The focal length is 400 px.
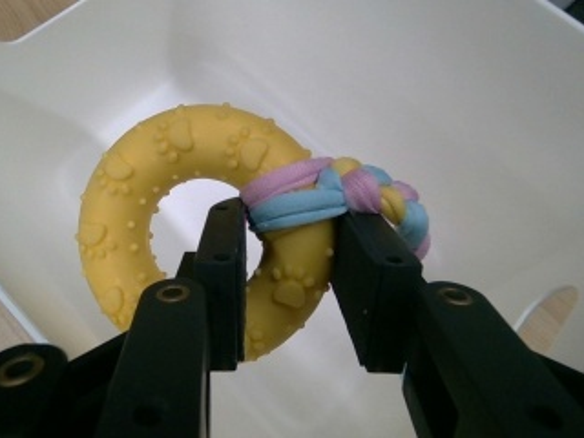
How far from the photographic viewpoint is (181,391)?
0.160 ft

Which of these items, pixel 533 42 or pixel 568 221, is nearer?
pixel 533 42

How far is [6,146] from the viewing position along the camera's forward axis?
7.93 inches

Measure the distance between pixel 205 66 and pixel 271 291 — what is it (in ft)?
0.744

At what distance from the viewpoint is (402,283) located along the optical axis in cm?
7.4

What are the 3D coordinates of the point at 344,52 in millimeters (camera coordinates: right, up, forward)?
(27, 89, 215)

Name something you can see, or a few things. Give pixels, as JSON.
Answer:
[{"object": "soft rope", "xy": [342, 194]}, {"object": "ring", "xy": [137, 219]}]

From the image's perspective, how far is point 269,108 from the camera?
0.276 m

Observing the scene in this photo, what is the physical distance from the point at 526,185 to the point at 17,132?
0.258 m

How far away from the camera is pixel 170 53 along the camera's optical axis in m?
0.260

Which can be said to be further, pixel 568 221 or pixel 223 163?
pixel 568 221

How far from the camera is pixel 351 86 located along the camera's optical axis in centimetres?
22.8

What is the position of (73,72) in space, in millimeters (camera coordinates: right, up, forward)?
(-123, 83, 212)

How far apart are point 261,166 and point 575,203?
0.147 meters

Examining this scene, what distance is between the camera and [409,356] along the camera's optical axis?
7.7cm

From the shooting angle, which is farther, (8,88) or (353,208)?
(8,88)

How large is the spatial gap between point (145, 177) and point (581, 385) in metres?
0.094

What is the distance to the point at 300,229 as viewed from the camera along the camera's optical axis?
0.312 ft
